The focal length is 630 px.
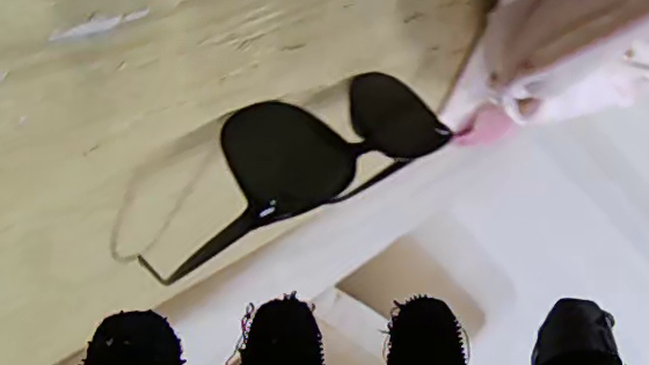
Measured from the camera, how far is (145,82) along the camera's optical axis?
23.1 centimetres

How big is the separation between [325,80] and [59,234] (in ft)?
0.45

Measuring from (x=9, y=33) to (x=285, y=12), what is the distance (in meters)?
0.10

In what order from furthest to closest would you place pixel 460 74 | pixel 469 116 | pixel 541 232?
pixel 541 232
pixel 469 116
pixel 460 74

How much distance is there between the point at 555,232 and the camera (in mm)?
640

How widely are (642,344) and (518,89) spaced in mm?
418

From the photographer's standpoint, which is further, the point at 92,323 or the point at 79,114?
the point at 92,323

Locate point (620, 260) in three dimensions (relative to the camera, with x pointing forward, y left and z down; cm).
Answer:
(63.8, -31.8, 8.3)

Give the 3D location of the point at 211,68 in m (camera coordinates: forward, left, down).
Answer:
(0.248, 0.040, -0.041)

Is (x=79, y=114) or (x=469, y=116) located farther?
(x=469, y=116)

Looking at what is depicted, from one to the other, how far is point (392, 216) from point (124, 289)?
272 millimetres

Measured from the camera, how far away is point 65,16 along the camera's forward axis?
0.18 m

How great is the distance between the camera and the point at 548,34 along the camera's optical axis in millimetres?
280

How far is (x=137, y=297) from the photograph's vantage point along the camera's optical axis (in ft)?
1.50

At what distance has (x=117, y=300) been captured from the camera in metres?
0.44

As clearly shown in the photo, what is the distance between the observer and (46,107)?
0.699 ft

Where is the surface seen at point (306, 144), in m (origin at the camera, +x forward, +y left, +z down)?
(0.295, 0.007, -0.017)

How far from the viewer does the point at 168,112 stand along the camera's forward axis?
259 millimetres

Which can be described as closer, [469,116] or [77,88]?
[77,88]

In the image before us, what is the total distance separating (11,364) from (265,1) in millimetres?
324

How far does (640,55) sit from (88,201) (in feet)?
1.45

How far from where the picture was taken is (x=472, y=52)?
425mm

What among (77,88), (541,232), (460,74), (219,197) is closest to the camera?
(77,88)
